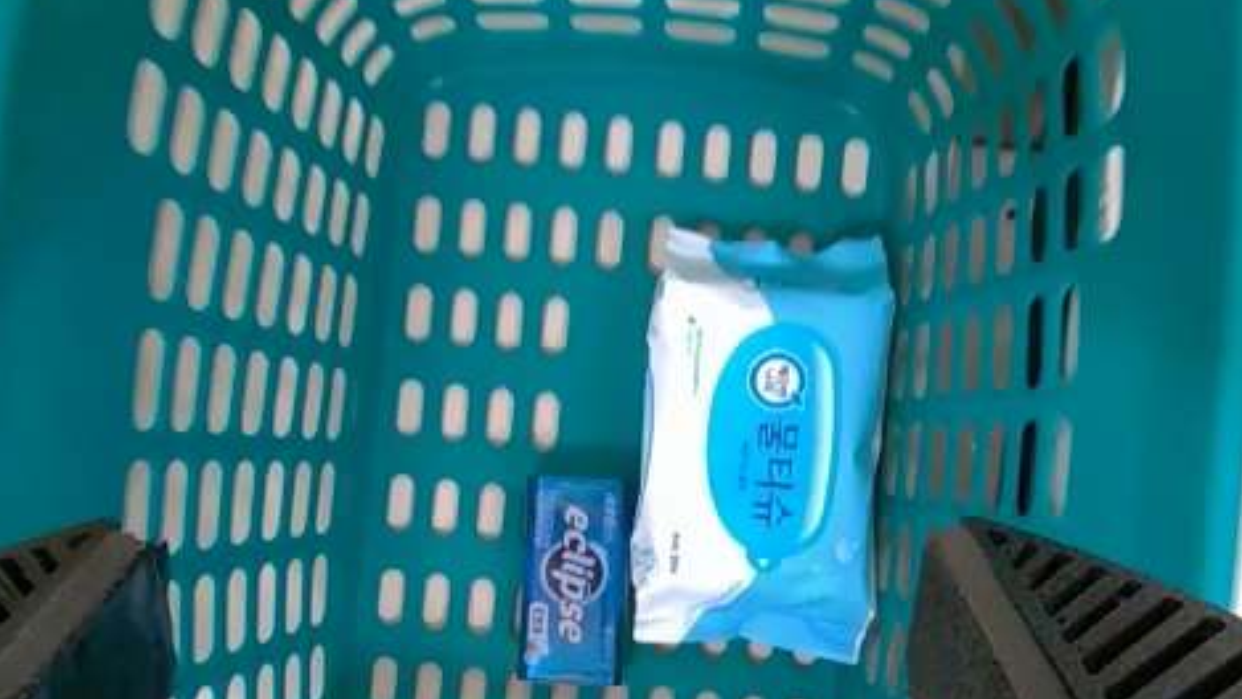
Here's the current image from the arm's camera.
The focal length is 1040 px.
For my lab report, what is the width of the small dark-blue box?
Looks like 0.037 m.
How far away does the small dark-blue box sit from the point where this was shot?
0.381 m, roughly.
What does the small dark-blue box measure lengthwise?
Best guess, 0.075 m.
